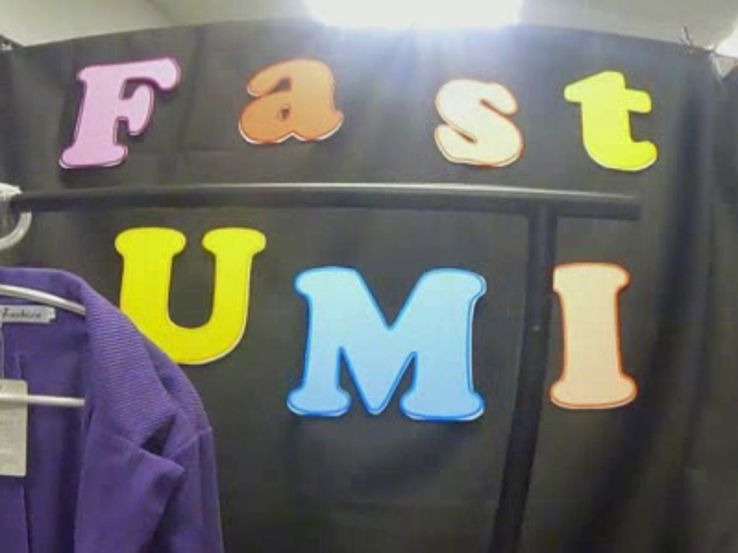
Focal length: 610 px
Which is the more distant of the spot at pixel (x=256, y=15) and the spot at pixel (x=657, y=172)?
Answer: The spot at pixel (x=256, y=15).
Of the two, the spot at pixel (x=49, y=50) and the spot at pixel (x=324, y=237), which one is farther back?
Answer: The spot at pixel (x=49, y=50).
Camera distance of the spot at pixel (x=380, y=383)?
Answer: Approx. 1.088 meters.
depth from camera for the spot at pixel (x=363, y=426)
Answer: Approx. 1.069 meters.
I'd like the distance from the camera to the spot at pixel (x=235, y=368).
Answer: Approx. 1.120 meters.
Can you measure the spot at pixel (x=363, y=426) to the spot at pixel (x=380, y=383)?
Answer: Approx. 0.096 meters.
